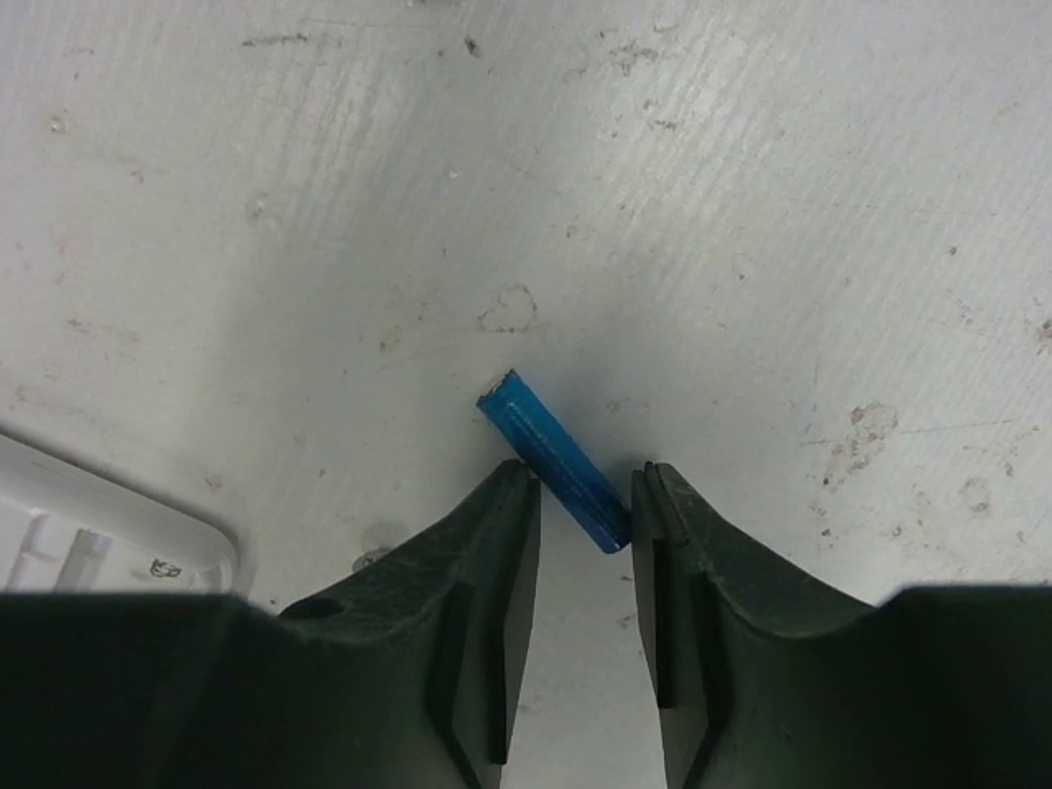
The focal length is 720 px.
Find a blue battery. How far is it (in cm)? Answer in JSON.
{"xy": [533, 431], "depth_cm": 14.5}
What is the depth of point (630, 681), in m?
0.167
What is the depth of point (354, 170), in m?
0.132
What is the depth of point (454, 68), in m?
0.129
